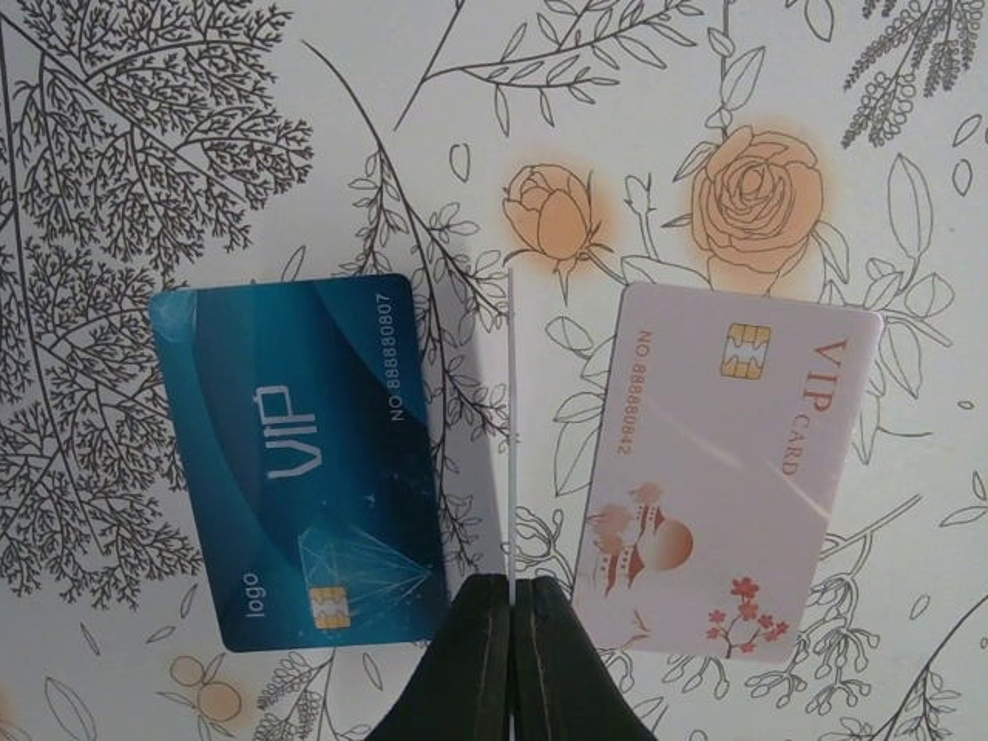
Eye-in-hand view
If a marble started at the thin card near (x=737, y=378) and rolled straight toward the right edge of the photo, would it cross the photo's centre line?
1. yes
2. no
2.
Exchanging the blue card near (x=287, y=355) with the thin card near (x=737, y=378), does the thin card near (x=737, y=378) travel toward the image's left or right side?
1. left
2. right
1.
